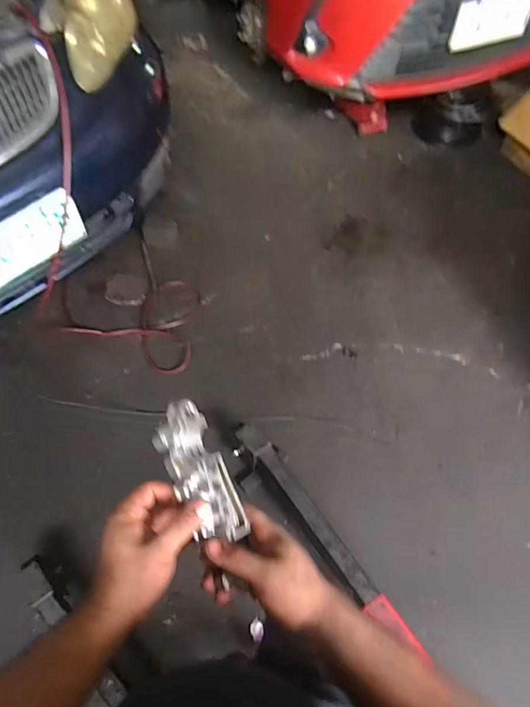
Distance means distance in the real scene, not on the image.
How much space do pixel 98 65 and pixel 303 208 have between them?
1.34m

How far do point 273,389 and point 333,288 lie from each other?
62.7cm

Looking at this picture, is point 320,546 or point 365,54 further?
point 365,54

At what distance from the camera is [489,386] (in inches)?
73.74

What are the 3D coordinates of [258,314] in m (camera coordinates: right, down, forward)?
(-0.035, -0.130, 2.044)

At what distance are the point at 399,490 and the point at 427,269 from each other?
128.5 cm

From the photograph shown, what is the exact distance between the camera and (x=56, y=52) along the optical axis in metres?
1.31

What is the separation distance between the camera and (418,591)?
4.691ft

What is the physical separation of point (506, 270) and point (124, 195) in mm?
1942

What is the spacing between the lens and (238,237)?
2.78 metres

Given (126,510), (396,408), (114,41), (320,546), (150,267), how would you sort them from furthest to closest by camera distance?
(150,267) > (396,408) > (114,41) > (320,546) > (126,510)

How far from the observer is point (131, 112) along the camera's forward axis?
1.56 meters

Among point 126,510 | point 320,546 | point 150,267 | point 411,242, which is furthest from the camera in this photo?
point 411,242

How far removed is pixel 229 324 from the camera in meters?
2.01

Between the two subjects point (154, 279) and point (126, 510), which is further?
point (154, 279)

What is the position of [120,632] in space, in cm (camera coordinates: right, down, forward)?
(-11.6, 22.3, 28.9)

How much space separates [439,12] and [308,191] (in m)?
0.85

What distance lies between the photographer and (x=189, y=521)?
0.35 m

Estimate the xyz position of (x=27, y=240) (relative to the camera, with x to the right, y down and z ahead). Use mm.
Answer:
(-692, -293, 1325)

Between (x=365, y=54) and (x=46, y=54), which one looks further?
(x=365, y=54)

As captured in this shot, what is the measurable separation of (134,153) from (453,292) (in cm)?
153.1

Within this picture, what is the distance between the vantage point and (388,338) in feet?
6.54

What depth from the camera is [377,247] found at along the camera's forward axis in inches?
100.50
